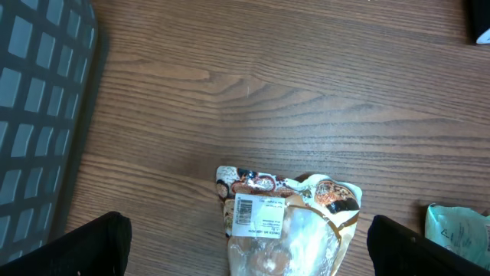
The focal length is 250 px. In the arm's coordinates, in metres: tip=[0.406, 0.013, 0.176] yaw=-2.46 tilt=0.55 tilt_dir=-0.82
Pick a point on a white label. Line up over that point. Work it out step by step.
White label: at (259, 210)
Spot straight below the gripper: (251, 186)
Offset right in the image: about 0.008 m
Offset up in the image: about -0.022 m
Image right, in the arm's axes = (cos(yaw), sin(yaw)) = (cos(-2.46), sin(-2.46)) = (-0.777, -0.630)
Image up, in the arm's axes = (-sin(yaw), cos(yaw)) = (0.630, -0.777)
Move = offset right * image right + offset up * image up = 0.008 * (-0.777, -0.630) + (-0.022) * (0.630, -0.777) = (-0.020, 0.012) m
Goal = tip + move = (0.406, 0.013) + (-0.020, 0.012) = (0.386, 0.025) m
Distance to move = sqrt((-0.020)^2 + 0.012^2) = 0.023 m
Lined up before the move (within 0.02 m)? 0.023 >= 0.02, so no
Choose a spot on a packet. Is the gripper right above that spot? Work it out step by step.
Packet: at (289, 218)
Spot straight below the gripper: (251, 186)
Offset right in the image: about 0.038 m
Offset up in the image: about -0.031 m
Image right, in the arm's axes = (cos(yaw), sin(yaw)) = (cos(-2.46), sin(-2.46)) = (-0.777, -0.630)
Image up, in the arm's axes = (-sin(yaw), cos(yaw)) = (0.630, -0.777)
Move = offset right * image right + offset up * image up = 0.038 * (-0.777, -0.630) + (-0.031) * (0.630, -0.777) = (-0.049, 0.000) m
Goal = tip + move = (0.406, 0.013) + (-0.049, 0.000) = (0.357, 0.013) m
Distance to move = sqrt((-0.049)^2 + 0.000^2) = 0.049 m
Lined up (within 0.02 m)? 0.049 >= 0.02, so no
